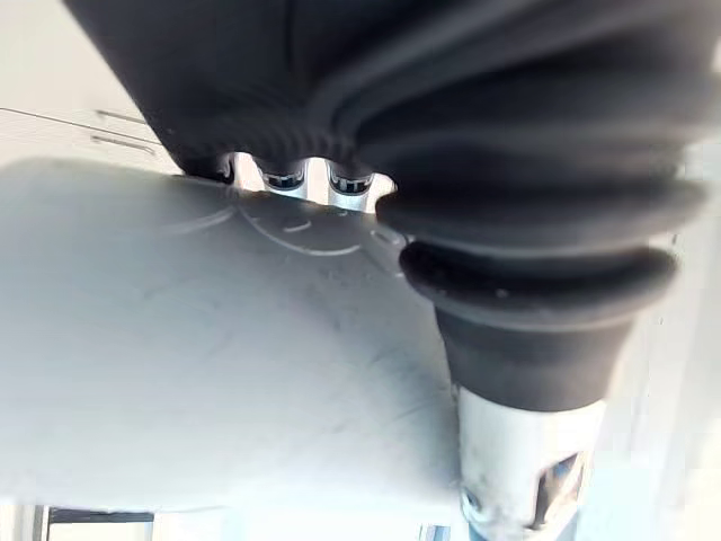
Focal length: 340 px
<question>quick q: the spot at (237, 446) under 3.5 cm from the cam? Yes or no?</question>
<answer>no</answer>
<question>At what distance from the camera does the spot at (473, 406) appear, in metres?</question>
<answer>approx. 0.075 m</answer>
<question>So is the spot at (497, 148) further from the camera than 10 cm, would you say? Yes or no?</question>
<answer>no</answer>
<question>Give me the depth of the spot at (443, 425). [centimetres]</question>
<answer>approx. 8.4 cm</answer>
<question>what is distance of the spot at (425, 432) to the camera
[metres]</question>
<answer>approx. 0.083 m</answer>
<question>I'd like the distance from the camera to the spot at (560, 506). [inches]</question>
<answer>approx. 3.0 in</answer>
